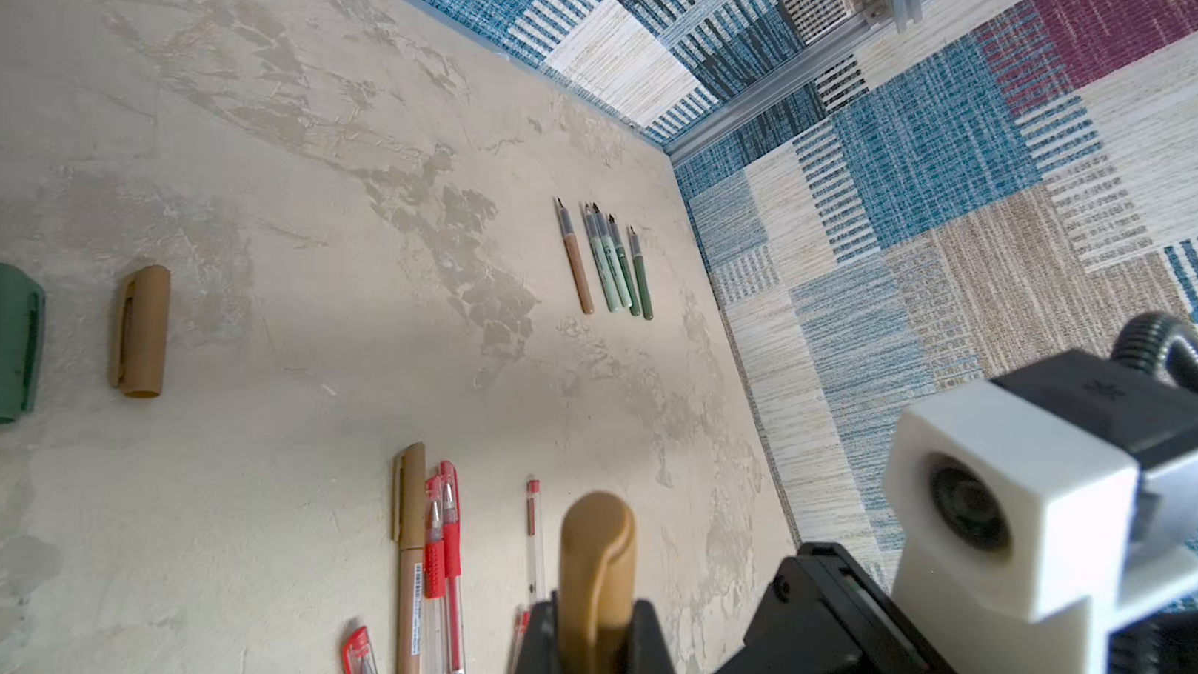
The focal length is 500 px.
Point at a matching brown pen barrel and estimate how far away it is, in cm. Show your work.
Location: (568, 229)
Edge pixels: (559, 199), (589, 313)
Span in the image = sqrt((589 - 559)^2 + (313 - 199)^2) = 118 px
Real span ≈ 12.1 cm
Distance from the camera = focal length * real span / span in the image = 500 * 12.1 / 118 = 51.3 cm
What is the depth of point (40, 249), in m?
0.21
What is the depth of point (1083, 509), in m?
0.08
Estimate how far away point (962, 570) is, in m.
0.10
